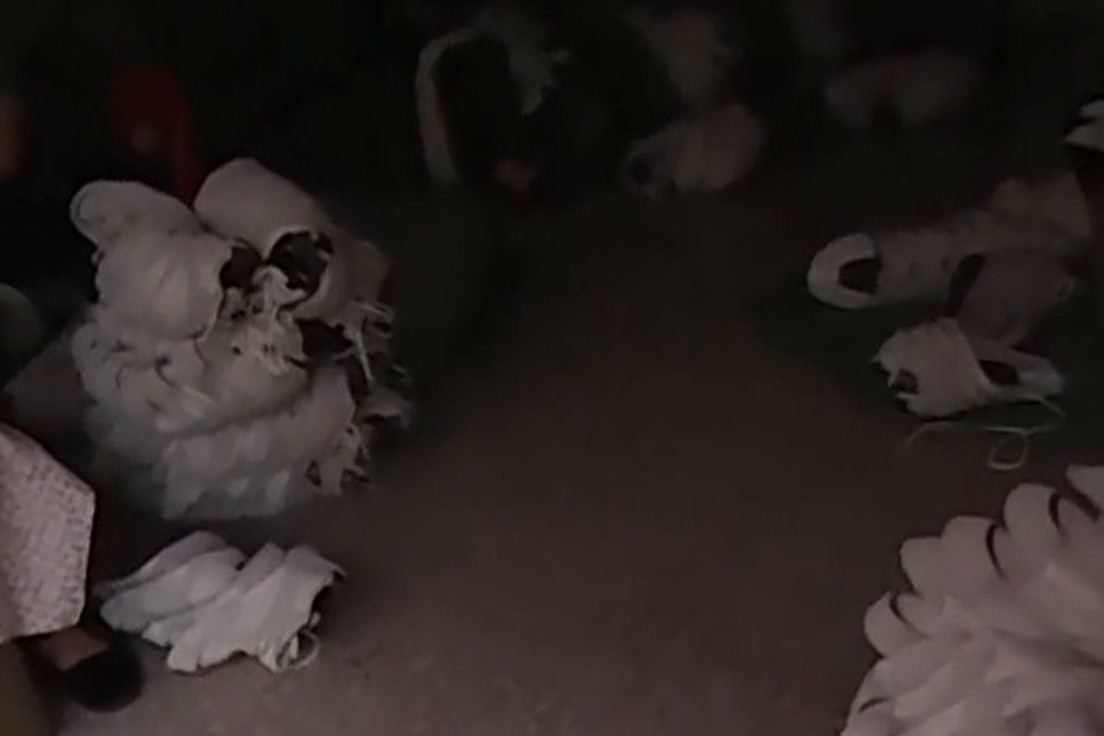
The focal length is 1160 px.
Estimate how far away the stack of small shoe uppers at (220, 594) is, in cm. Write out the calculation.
Endpoints: (94, 589), (319, 621)
True size ≈ 30.3 cm
Apparent size = √((319 − 94)² + (621 − 589)²) = 227 px
Depth = focal length × true size / apparent size = 1160 × 30.3 / 227 = 154.8 cm
